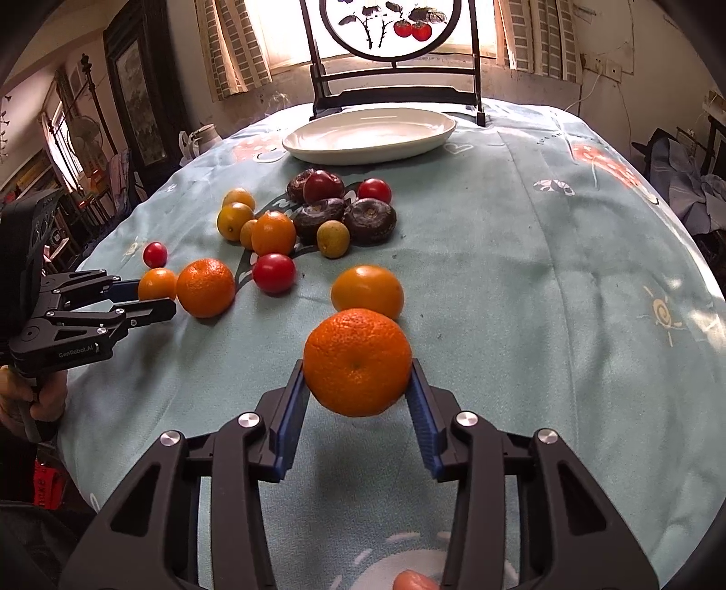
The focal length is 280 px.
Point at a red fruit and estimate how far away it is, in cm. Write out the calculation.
Location: (273, 271)
Endpoints: (273, 253), (273, 293)
Size in the image = 293 − 253 = 40 px
Actual size ≈ 2.8 cm
Distance from the camera = focal length × actual size ÷ size in the image = 280 × 2.8 ÷ 40 = 19.6 cm
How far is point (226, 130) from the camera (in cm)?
126.5
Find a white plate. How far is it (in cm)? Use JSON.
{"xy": [369, 136], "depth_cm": 38.8}
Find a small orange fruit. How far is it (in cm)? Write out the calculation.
Location: (356, 357)
Endpoints: (303, 362), (411, 362)
Size in the image = 411 − 303 = 108 px
Actual size ≈ 4.1 cm
Distance from the camera = focal length × actual size ÷ size in the image = 280 × 4.1 ÷ 108 = 10.6 cm
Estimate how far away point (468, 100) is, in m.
0.440
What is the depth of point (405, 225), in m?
0.224
